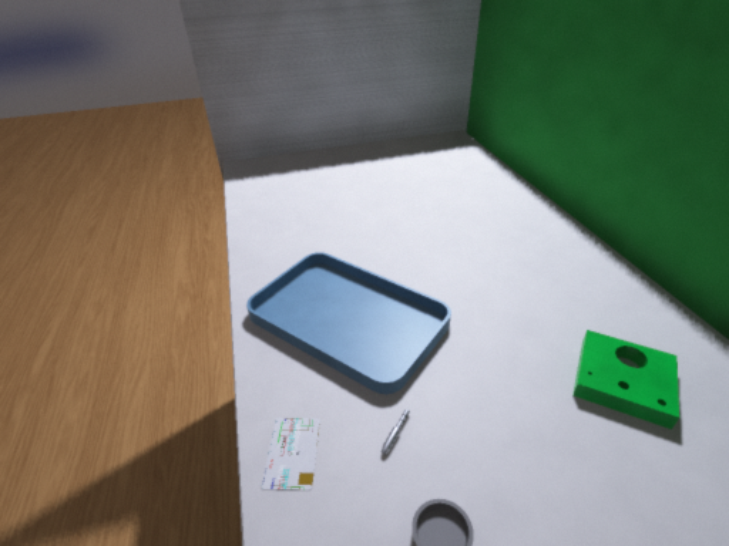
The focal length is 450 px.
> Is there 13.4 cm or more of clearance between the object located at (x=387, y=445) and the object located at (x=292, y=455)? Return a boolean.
False
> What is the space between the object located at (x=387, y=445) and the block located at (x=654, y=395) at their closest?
About 20.4 cm
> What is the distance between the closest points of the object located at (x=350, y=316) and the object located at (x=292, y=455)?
About 7.0 cm
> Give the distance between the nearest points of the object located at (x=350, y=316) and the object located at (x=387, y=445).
About 3.1 cm
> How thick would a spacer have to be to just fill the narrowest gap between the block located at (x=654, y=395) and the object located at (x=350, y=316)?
About 17.5 cm
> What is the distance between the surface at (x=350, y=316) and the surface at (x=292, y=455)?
About 22.9 cm
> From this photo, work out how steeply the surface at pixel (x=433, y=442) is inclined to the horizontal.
About 0 deg
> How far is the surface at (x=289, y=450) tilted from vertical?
About 90 deg
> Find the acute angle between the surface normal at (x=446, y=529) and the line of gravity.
About 0 deg
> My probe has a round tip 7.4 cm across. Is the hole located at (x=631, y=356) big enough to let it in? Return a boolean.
False
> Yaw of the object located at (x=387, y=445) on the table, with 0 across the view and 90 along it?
About 60 deg
